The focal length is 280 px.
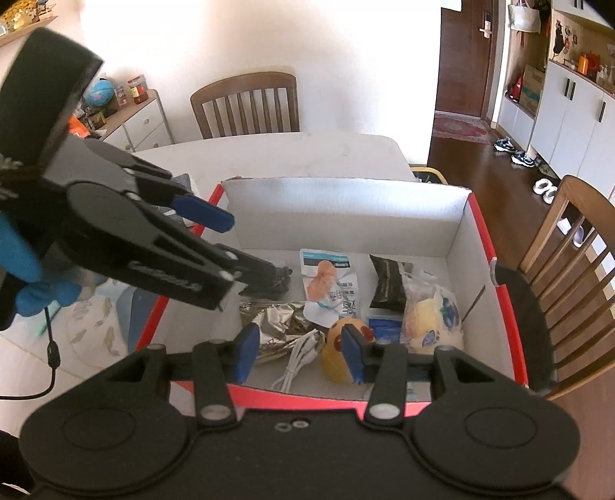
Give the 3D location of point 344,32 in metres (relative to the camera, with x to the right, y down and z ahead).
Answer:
(0.174, -0.913, 0.855)

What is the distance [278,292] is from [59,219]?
0.251 m

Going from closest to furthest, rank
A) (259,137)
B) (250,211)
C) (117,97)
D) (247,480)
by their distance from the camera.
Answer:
(247,480)
(250,211)
(259,137)
(117,97)

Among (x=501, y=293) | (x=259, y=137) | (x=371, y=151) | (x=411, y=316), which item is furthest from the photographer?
(x=259, y=137)

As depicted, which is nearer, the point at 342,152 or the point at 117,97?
the point at 342,152

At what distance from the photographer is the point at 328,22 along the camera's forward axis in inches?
32.63

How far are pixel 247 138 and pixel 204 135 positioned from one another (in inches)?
26.55

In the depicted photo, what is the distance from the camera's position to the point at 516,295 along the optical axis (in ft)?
2.015

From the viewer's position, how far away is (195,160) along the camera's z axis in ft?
1.903

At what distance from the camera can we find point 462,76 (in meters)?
2.049

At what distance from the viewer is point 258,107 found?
112.6cm

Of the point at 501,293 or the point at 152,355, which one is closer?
the point at 152,355

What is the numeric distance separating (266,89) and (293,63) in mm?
167

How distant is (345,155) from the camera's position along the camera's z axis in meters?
0.520

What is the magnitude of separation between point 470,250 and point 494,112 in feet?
9.713

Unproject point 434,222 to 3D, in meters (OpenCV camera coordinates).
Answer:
(0.152, -0.045, 0.299)

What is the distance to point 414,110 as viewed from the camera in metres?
1.077

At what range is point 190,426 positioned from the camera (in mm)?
50

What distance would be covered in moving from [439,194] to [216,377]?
0.280m

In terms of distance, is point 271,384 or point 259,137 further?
point 259,137

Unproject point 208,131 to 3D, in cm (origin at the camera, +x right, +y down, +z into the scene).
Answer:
(-41.3, -58.4, 113.9)

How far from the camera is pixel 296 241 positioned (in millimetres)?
358

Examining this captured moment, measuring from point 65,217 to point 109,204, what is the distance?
0.92 inches
